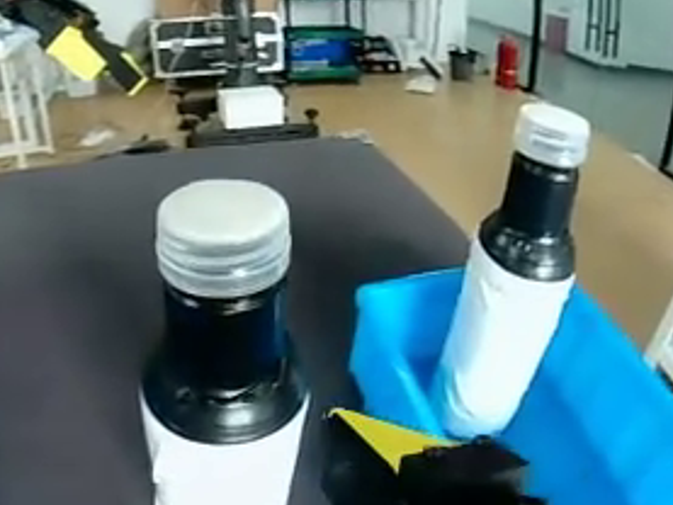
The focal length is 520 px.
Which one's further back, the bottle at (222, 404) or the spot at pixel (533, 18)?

The more distant is the spot at pixel (533, 18).

